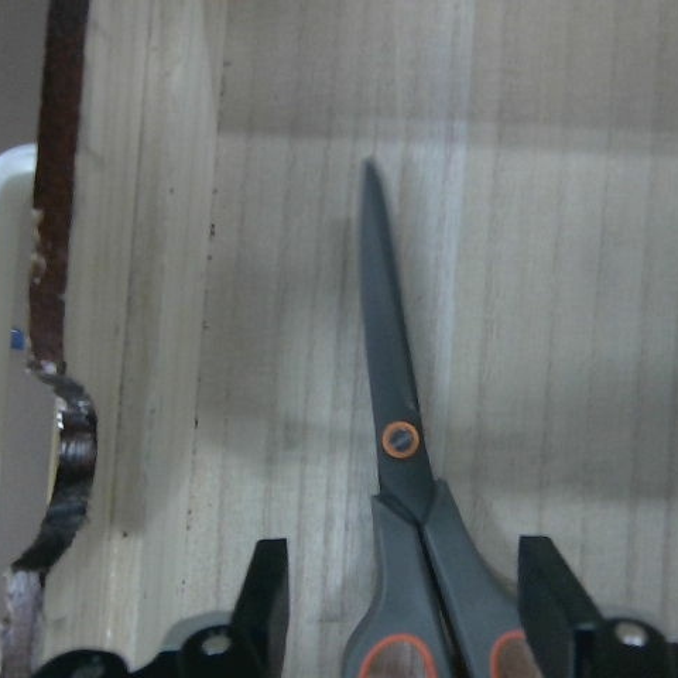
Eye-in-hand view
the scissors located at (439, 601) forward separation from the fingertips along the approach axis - 33 mm
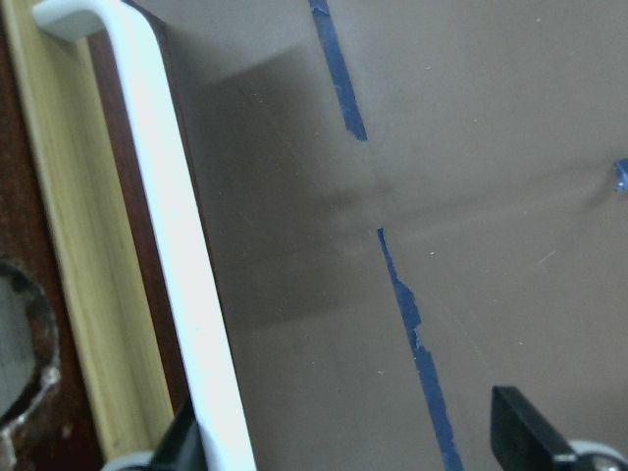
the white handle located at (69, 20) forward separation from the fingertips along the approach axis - 6 mm
